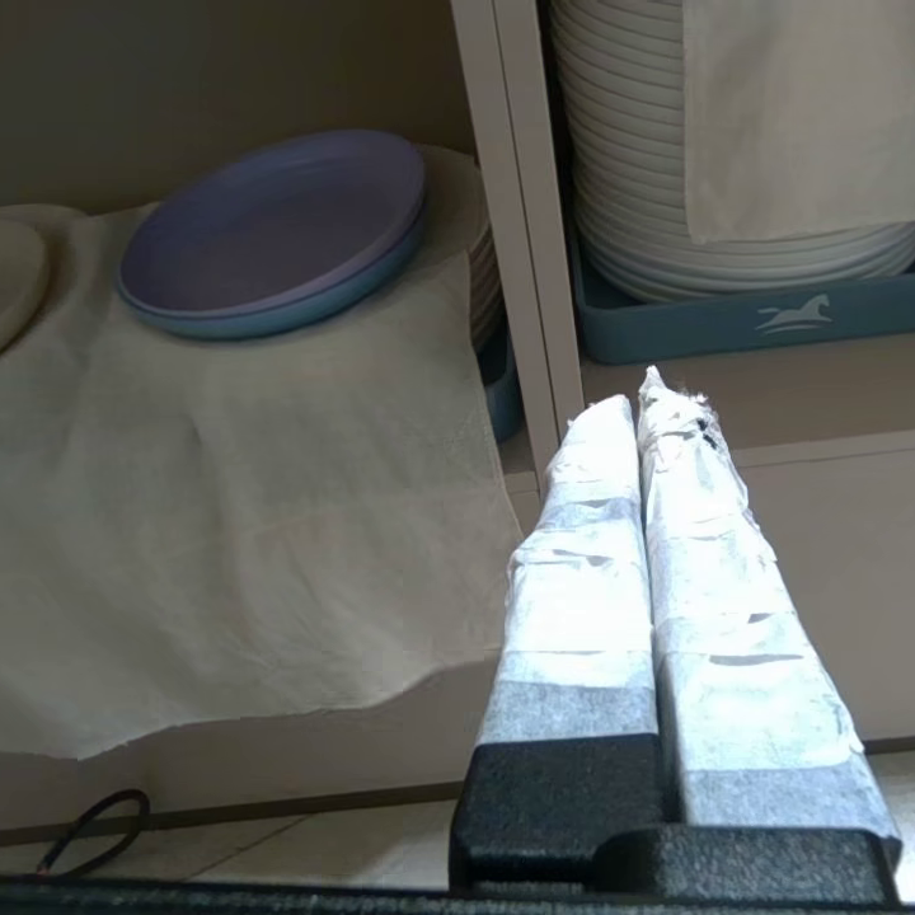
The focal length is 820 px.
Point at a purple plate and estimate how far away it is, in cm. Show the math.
Position in the image: (280, 226)
Opposite edges: (118, 279), (423, 177)
Span in the image = sqrt((423 - 118)^2 + (279 - 177)^2) = 322 px
True span: about 18.9 cm
Depth = focal length * true span / span in the image = 820 * 18.9 / 322 = 48.1 cm
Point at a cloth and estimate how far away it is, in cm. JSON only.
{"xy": [173, 531], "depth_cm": 45.6}
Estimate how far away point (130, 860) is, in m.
0.716
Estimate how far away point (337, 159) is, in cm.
54.4
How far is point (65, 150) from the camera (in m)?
0.636
